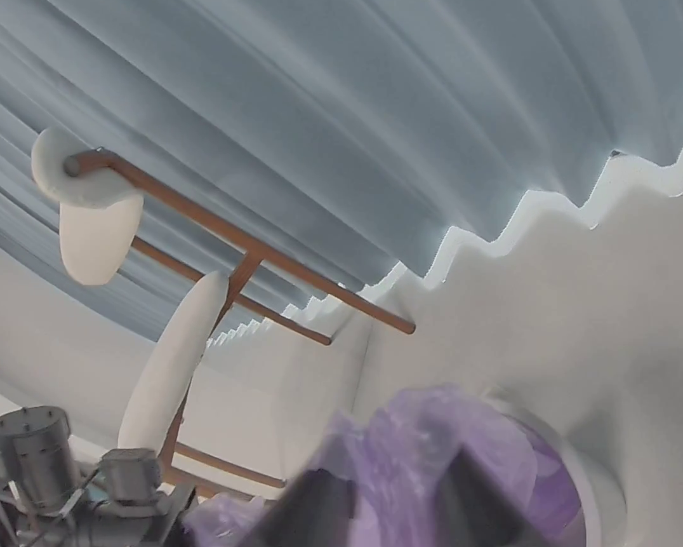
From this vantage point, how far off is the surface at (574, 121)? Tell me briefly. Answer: Relative to the camera, the surface at (574, 121) sits at a depth of 37.9 centimetres.
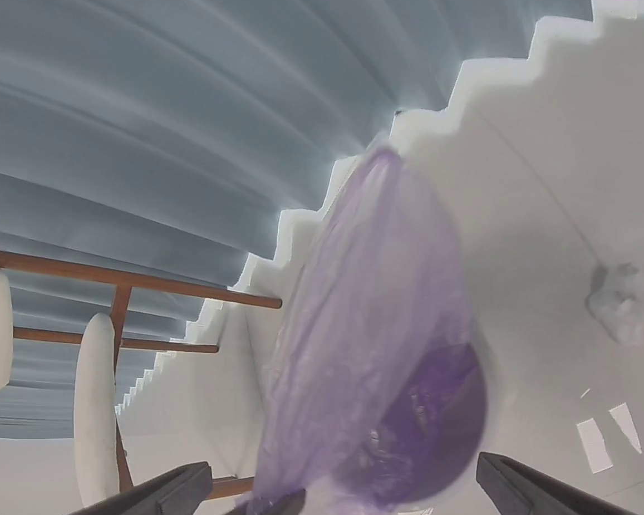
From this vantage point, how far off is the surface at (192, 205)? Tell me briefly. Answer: Relative to the camera, the surface at (192, 205) sits at a depth of 61.4 centimetres.
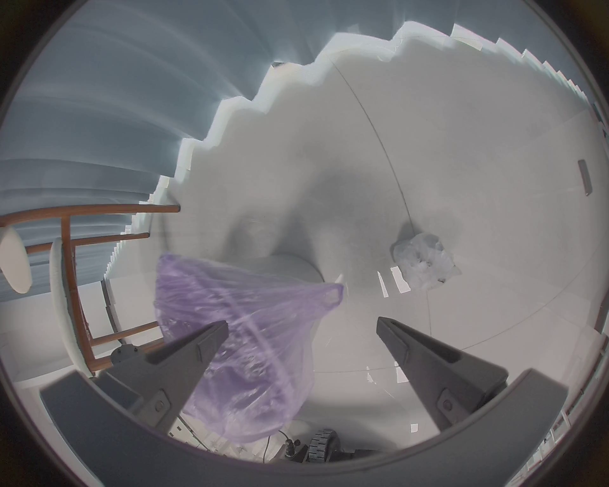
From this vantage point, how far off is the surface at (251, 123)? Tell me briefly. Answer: Relative to the camera, the surface at (251, 123) sits at a depth of 35.0 centimetres.
